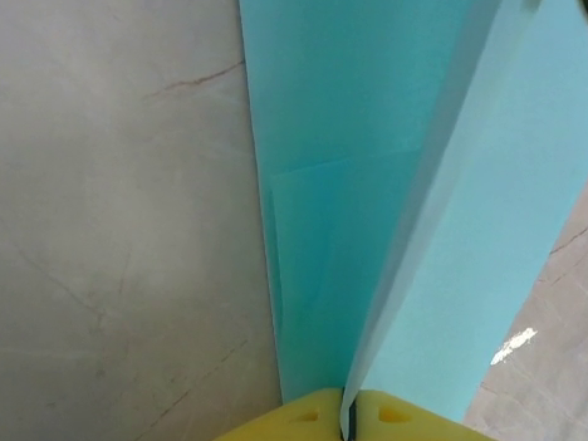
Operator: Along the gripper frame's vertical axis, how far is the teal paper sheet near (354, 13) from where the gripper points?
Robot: Up by 2.7 in.
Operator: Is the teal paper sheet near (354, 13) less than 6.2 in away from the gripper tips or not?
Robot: Yes.
